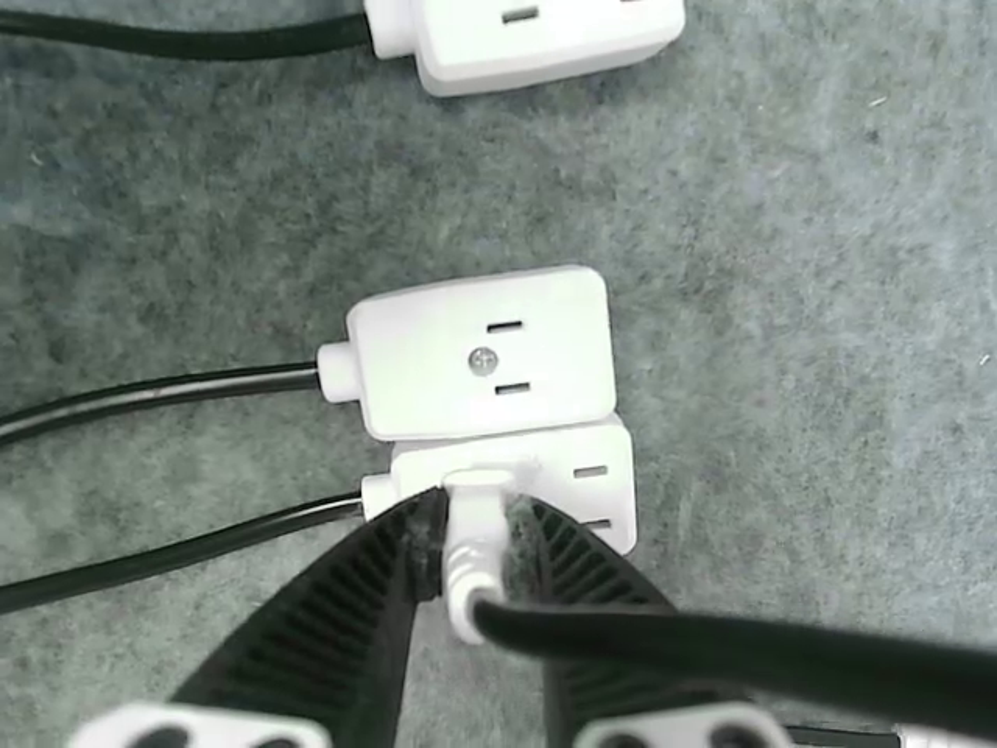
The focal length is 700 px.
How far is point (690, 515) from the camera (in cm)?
18.7
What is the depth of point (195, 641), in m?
0.17
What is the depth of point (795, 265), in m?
0.18
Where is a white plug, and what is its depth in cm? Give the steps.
Pixel: (500, 354)
Edge pixels: (319, 376), (609, 340)
Apparent size = √((609 − 319)² + (376 − 340)²) = 292 px
Real size ≈ 6.4 cm
Depth = focal length × real size / apparent size = 700 × 6.4 / 292 = 15.3 cm
